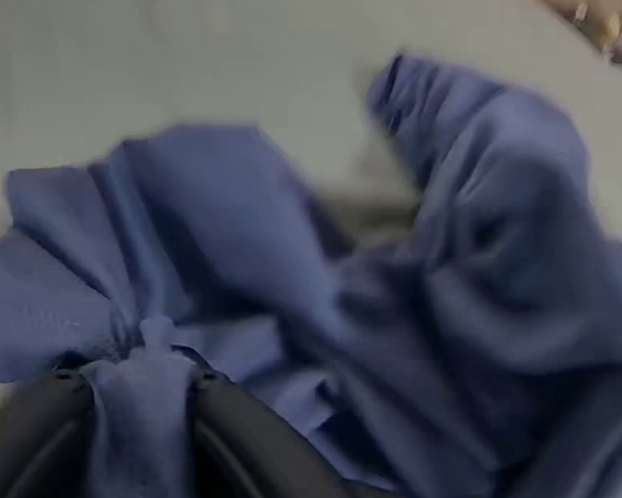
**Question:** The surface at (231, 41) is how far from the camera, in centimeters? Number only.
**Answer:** 26.6

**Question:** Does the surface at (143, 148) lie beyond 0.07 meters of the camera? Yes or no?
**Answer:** Yes

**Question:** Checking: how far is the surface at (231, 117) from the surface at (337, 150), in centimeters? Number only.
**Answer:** 6.1

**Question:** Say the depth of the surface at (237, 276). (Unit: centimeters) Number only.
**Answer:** 13.8

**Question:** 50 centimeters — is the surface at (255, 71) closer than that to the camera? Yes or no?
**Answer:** Yes

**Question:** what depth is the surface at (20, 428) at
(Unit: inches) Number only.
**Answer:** 2.6

